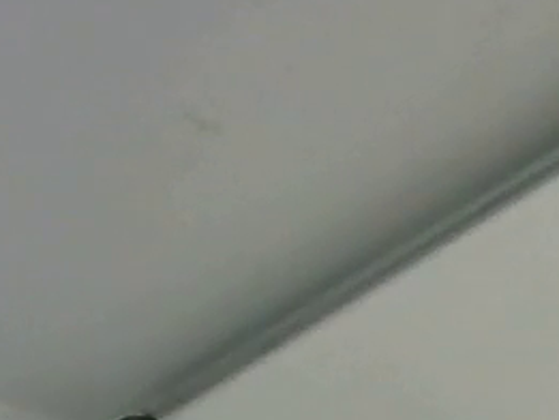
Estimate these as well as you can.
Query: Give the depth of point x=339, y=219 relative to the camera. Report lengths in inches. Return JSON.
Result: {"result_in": 30}
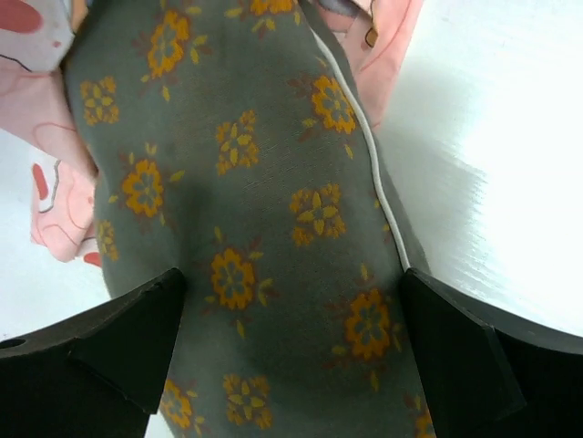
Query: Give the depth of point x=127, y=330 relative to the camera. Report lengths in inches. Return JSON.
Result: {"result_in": 4}
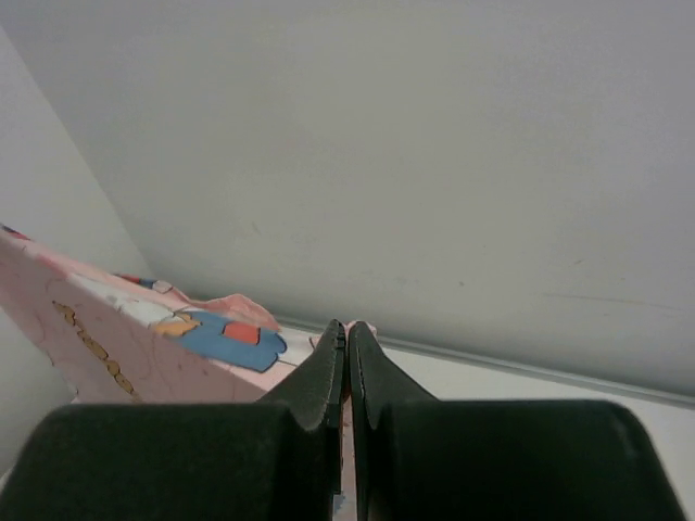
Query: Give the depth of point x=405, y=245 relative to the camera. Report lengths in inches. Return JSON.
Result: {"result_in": 28}
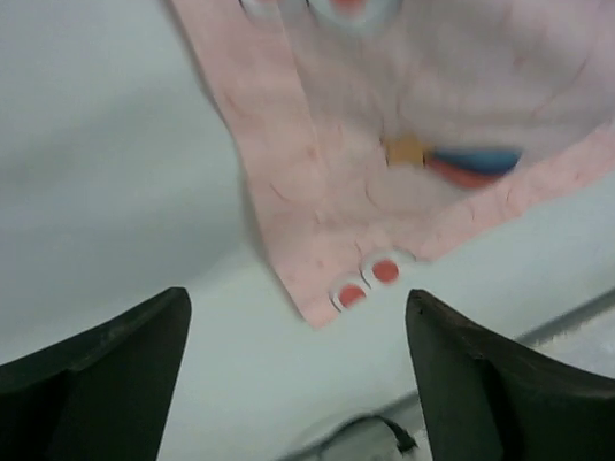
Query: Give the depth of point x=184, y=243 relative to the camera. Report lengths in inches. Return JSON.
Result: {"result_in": 9}
